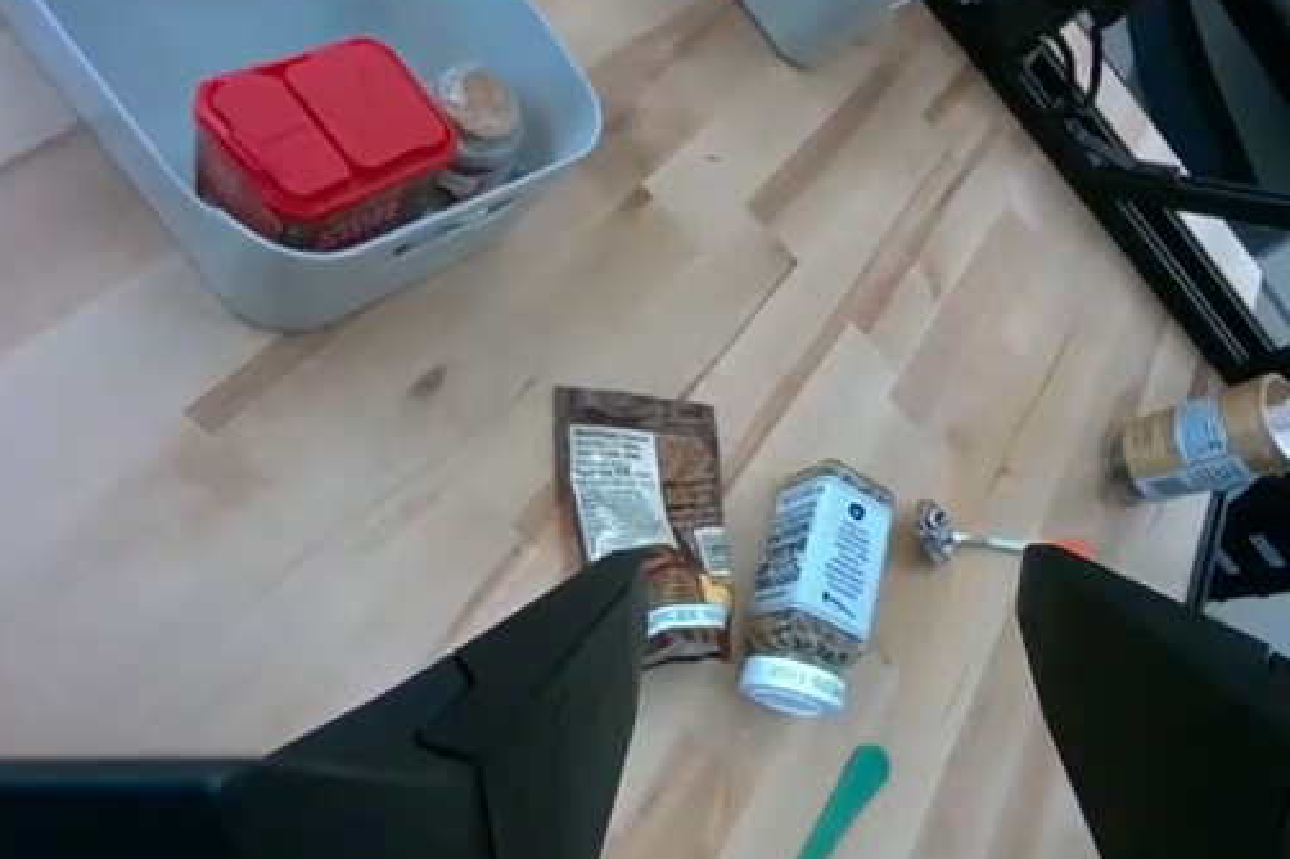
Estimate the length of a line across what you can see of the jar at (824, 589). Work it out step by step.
True size ≈ 5.5 cm
Opposite edges: (758, 573), (877, 603)
Apparent size = √((877 - 758)² + (603 - 573)²) = 123 px
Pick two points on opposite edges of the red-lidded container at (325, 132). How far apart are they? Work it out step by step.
True size ≈ 7.4 cm
Opposite edges: (199, 184), (442, 117)
Apparent size = √((442 - 199)² + (184 - 117)²) = 252 px
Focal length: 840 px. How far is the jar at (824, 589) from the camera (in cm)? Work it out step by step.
Depth = focal length · true size / apparent size = 840 · 5.5 / 123 = 37.6 cm
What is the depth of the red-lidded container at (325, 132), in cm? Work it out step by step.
Depth = focal length · true size / apparent size = 840 · 7.4 / 252 = 24.7 cm
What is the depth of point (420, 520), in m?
0.313
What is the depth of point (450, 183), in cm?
32.3
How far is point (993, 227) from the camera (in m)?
0.577
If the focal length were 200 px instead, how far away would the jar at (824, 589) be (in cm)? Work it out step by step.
Depth = focal length · true size / apparent size = 200 · 5.5 / 123 = 8.9 cm
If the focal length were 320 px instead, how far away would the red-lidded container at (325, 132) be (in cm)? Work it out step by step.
Depth = focal length · true size / apparent size = 320 · 7.4 / 252 = 9.4 cm
